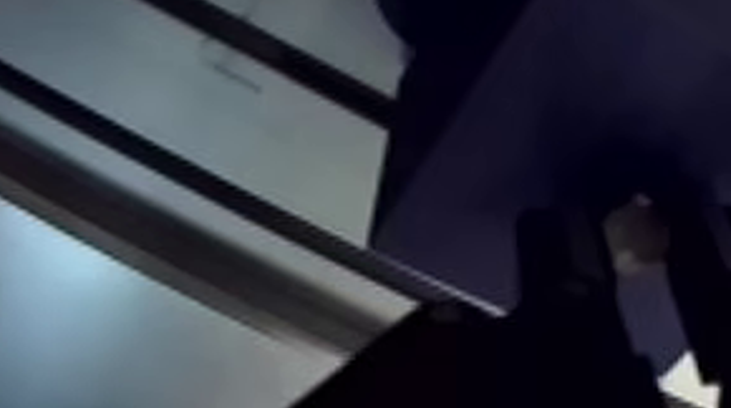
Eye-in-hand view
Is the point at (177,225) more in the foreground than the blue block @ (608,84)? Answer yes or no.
no
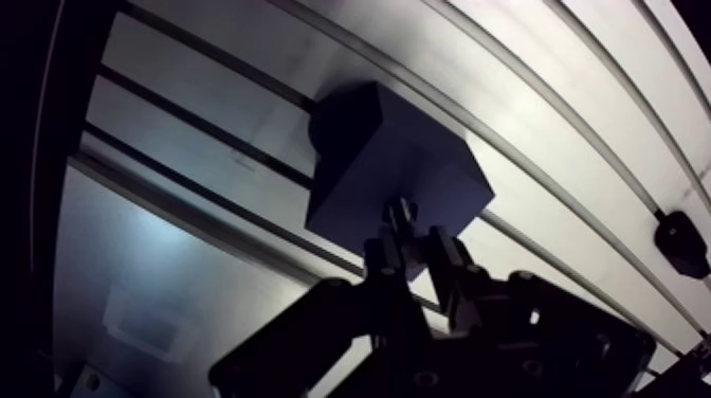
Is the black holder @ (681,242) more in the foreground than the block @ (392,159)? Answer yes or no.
no
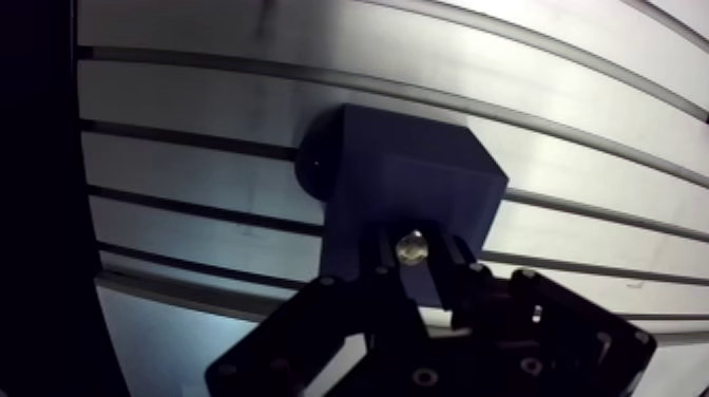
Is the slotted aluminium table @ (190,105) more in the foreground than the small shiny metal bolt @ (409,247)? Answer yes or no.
no
